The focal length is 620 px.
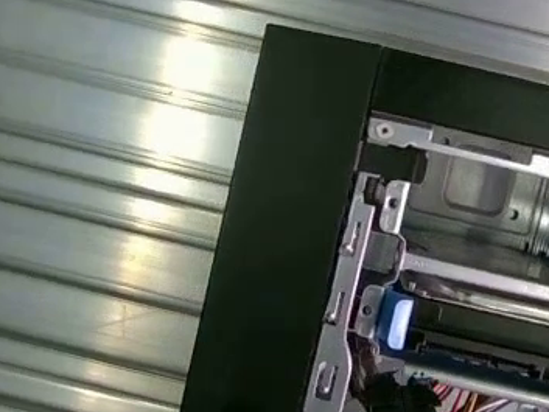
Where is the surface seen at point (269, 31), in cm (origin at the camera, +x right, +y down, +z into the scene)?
(-0.1, -5.2, 18.0)

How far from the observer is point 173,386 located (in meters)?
0.38

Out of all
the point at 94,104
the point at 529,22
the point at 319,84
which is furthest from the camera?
the point at 94,104

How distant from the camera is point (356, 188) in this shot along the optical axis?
0.617 ft

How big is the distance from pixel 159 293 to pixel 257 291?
0.642ft

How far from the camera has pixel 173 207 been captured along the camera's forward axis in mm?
367

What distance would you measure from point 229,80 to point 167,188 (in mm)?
73

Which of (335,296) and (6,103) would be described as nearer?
(335,296)

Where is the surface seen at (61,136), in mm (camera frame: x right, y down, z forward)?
(-124, -41, 369)

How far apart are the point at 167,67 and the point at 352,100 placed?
20.4 cm

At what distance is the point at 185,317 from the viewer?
14.72 inches

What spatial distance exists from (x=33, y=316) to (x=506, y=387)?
0.918ft

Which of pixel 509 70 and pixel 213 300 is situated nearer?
pixel 213 300

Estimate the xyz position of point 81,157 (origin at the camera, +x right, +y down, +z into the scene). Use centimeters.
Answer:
(-11.2, -2.9, 36.9)

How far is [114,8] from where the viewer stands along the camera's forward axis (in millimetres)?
358

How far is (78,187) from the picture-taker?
37.1 cm

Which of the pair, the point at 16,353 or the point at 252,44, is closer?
the point at 252,44

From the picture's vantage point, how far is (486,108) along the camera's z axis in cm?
17.5

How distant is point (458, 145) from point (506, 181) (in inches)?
6.84

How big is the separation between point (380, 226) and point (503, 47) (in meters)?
0.20

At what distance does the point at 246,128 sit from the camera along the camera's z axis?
184mm

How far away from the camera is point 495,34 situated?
13.28 inches

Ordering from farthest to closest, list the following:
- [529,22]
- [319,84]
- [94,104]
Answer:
[94,104] > [529,22] > [319,84]
